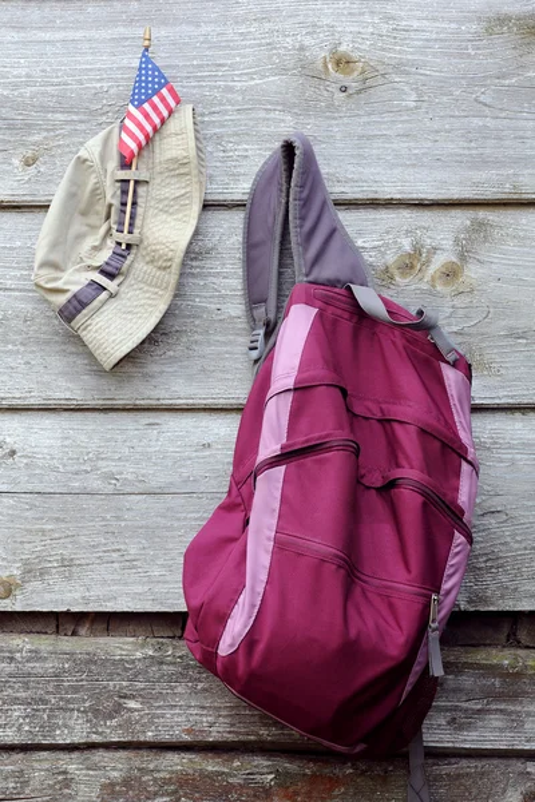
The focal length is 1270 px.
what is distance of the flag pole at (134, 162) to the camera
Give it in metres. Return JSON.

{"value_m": 1.298}

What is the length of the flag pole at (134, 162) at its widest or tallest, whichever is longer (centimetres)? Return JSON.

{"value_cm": 23.1}

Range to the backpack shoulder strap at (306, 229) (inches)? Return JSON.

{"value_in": 50.9}

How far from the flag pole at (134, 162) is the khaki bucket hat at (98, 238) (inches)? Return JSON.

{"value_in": 3.4}

